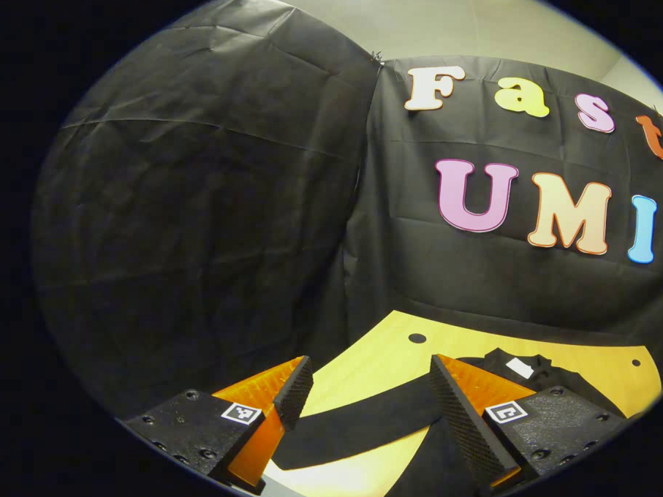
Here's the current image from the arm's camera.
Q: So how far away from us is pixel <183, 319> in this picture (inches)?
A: It's roughly 17.2 inches from the lens.
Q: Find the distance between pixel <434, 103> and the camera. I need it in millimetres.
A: Looks like 744 millimetres.
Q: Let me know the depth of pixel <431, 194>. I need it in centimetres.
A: Maybe 80.2 centimetres.
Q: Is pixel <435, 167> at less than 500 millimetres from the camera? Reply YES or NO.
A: NO
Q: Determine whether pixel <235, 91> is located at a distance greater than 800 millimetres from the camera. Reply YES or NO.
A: NO
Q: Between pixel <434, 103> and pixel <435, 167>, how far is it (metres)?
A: Straight line: 0.364 metres.
